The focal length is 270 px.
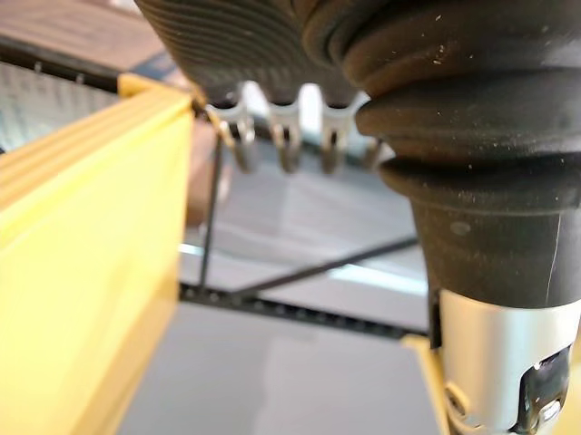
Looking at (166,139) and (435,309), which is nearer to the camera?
(435,309)

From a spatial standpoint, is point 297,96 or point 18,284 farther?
point 18,284

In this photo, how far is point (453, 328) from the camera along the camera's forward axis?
6.4cm

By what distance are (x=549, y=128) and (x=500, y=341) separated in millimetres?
43

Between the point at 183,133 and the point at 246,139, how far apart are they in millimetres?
264

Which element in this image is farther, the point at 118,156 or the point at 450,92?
the point at 118,156

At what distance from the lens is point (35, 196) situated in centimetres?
16.2

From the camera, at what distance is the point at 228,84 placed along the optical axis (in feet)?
0.336

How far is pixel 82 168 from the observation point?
0.652 feet

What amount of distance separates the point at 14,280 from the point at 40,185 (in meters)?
0.058

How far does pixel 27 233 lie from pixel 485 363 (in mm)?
227

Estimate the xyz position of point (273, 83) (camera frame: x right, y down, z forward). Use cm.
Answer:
(-0.9, -5.2, 10.2)

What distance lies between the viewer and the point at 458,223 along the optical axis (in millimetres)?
57

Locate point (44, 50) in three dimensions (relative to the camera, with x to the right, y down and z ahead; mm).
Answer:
(-332, -227, 357)

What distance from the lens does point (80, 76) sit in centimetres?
36.8

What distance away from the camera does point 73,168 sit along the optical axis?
19.0 cm

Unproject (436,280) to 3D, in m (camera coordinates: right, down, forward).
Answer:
(0.033, 0.013, 0.066)

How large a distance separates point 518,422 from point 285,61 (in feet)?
0.365

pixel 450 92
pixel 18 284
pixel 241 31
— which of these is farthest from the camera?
pixel 18 284

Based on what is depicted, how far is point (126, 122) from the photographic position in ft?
0.852

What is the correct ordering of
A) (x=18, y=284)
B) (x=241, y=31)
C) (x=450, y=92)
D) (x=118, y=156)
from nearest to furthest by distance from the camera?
1. (x=450, y=92)
2. (x=241, y=31)
3. (x=18, y=284)
4. (x=118, y=156)

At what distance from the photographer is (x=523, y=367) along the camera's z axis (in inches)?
2.30

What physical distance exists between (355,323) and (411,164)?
65.4 centimetres
